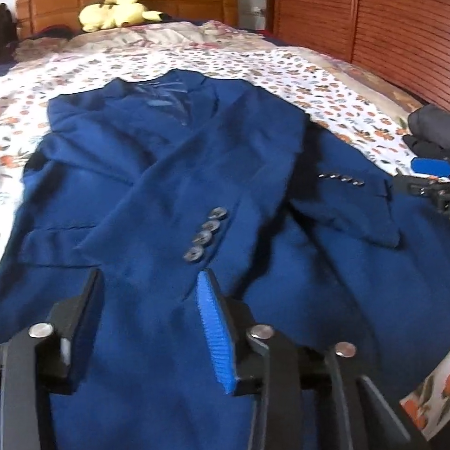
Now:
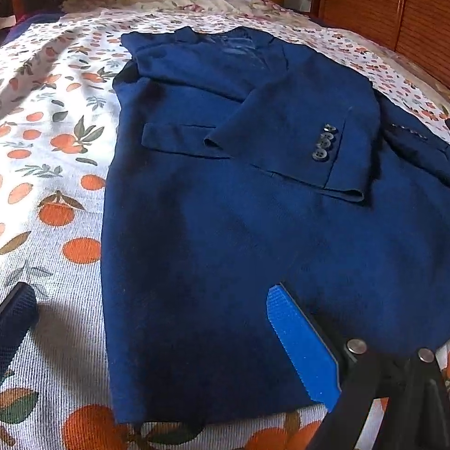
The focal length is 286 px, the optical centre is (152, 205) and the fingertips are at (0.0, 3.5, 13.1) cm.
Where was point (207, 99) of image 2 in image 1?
[99, 187]
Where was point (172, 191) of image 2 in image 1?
[31, 315]
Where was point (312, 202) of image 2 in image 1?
[171, 316]
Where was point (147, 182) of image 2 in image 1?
[11, 308]
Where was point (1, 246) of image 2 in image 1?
out of view
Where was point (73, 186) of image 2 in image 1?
out of view
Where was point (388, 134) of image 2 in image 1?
[295, 205]
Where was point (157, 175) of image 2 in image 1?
[21, 299]
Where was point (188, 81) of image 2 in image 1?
[86, 165]
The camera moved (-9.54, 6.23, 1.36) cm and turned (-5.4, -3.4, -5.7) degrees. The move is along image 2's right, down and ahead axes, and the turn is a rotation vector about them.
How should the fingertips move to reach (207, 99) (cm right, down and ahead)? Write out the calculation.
Match in image 1: (99, 187)
Lens distortion: small
Without the rotation = (99, 187) rotated by (5.4, 3.4, 5.7) degrees = (119, 156)
Parallax in x = 119 − 207 = -88 px
Pixels from centre = 119 − 152 = -33 px
Depth = (focal length × move right − pixels from centre × move ahead) / parallax = (286 × (-9.54) − (-33) × 1.36) / (-88) = (-2728.44 − (-44.88)) / (-88) = -2683.56 / (-88) = 30.5 cm
Right of the camera ≈ 6.3 cm
Down from the camera ≈ -12.0 cm
From the fingertips = (right, down, depth) − fingertips = (6.3, -12.0, 30.5) − (0.0, 3.5, 13.1) = (6.3, -15.5, 17.4) cm
Between the fingers? no
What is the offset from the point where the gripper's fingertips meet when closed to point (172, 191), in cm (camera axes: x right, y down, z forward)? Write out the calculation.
Match in image 1: (31, 315)
Lens distortion: too large to triangulate
Depth by eye ≈ 17.9 cm
Right of the camera = (x − centre x) × depth / focal length = (172 − 152) × 17.9 / 286 = 1.3 cm
Down from the camera = (y − centre y) × depth / focal length = (191 − 205) × 17.9 / 286 = -0.9 cm
From the fingertips = (right, down, depth) − fingertips = (1.3, -0.9, 17.9) − (0.0, 3.5, 13.1) = (1.3, -4.4, 4.8) cm
Between the fingers? no
